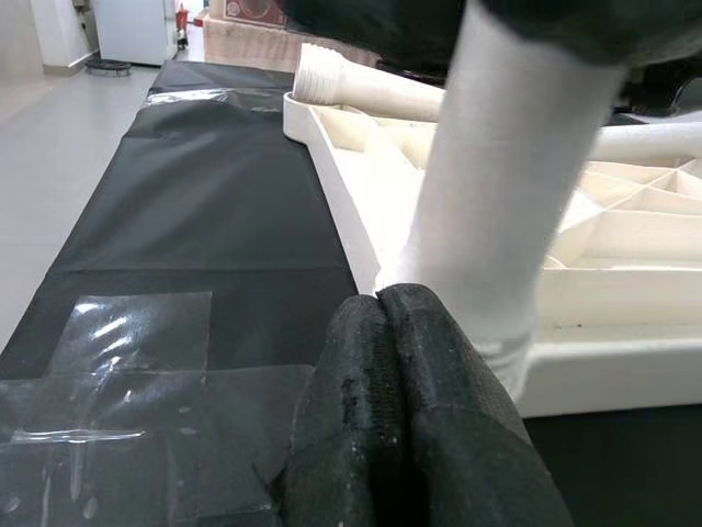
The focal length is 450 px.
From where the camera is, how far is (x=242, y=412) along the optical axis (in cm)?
16.1

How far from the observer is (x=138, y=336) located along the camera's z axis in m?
0.18

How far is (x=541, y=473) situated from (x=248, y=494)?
10.6cm

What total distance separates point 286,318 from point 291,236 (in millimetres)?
77

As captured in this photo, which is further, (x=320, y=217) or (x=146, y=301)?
(x=320, y=217)

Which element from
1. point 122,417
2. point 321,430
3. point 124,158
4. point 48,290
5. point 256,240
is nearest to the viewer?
point 321,430

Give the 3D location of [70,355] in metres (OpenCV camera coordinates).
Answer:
(-0.114, 0.039, 0.171)

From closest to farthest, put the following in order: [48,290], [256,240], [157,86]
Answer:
[48,290], [256,240], [157,86]

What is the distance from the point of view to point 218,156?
35.6 cm

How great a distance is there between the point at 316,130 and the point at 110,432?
10.31 inches

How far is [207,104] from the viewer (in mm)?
439

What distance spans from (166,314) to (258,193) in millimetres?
136

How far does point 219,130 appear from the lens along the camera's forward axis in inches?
15.87

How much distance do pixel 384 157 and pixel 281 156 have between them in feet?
0.29

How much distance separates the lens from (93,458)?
5.39 inches

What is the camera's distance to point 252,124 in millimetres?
427

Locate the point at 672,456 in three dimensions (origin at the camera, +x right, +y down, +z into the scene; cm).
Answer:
(12.7, 8.0, 17.4)

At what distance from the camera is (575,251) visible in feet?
0.81

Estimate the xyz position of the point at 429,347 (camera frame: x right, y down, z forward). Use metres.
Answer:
(0.011, 0.014, 0.068)

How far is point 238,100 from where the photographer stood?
1.540ft

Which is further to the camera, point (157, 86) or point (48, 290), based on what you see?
point (157, 86)

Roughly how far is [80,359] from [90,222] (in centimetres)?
11.3

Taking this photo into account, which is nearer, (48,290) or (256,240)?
(48,290)
